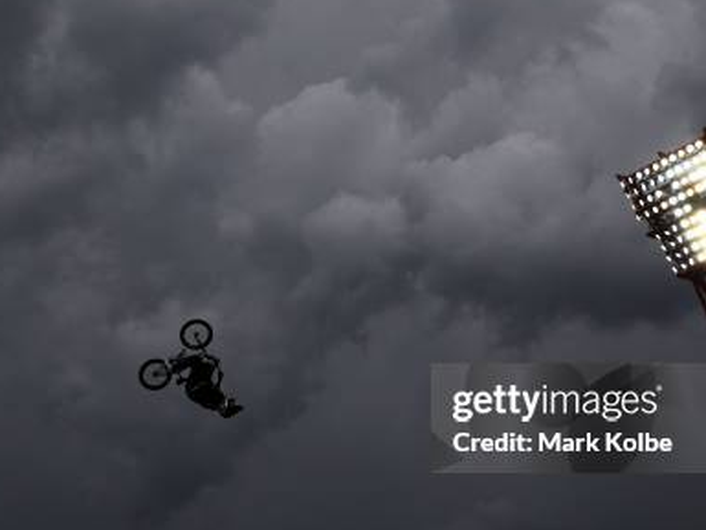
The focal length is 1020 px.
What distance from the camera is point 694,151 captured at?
32554mm

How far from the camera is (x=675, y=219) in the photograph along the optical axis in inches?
1300

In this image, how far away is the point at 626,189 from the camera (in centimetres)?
3339

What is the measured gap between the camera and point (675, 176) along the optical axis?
3283 centimetres

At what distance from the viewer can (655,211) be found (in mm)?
33103

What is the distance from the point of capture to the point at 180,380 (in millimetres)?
25508
